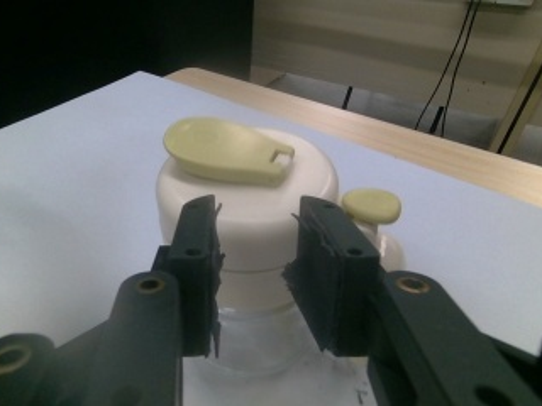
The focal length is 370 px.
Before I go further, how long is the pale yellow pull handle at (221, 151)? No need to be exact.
0.05 m end to end.

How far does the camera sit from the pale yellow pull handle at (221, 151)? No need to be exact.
Roughly 0.15 m from the viewpoint.

